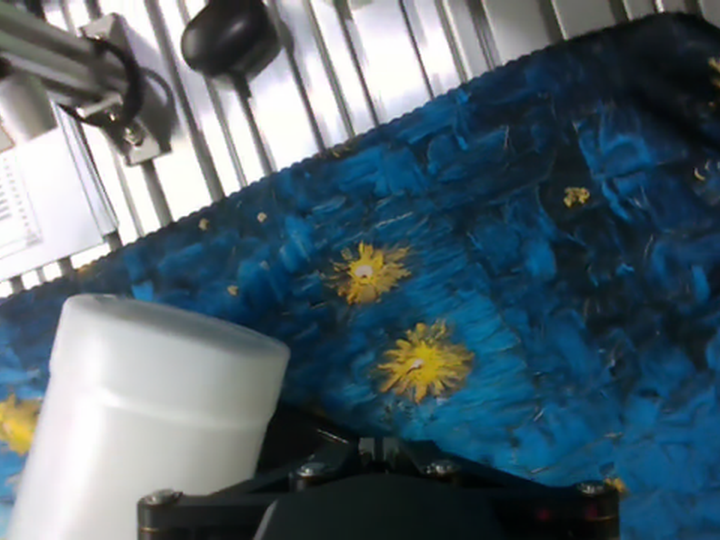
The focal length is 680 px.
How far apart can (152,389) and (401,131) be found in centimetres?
21.1

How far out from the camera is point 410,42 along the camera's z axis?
42.4cm

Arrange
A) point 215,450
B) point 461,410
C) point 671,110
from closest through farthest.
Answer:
point 215,450 → point 671,110 → point 461,410

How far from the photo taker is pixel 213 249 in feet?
1.48

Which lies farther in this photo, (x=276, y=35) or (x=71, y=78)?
(x=276, y=35)

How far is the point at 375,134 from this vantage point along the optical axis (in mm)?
427

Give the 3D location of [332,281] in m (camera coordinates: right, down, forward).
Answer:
(-0.018, 0.007, 0.438)

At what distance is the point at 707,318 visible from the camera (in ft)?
1.30

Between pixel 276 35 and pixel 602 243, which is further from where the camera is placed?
pixel 276 35

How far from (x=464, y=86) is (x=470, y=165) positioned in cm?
4.9

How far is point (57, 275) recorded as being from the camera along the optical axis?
0.47m

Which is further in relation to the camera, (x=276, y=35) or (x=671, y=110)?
(x=276, y=35)

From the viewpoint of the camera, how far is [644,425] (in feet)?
1.34

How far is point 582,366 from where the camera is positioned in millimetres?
411

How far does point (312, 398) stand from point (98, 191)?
0.20 m

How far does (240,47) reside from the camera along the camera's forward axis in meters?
0.43

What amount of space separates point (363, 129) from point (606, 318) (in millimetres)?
192

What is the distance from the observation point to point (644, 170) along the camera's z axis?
0.40 metres

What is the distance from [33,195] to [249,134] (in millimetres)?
158

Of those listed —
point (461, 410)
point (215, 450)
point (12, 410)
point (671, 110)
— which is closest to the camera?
point (215, 450)

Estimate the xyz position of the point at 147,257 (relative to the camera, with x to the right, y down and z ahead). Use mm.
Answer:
(-141, -9, 461)

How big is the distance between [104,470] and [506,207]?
26.8cm

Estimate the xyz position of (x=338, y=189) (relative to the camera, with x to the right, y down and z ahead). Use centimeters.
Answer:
(-1.4, -5.1, 43.4)
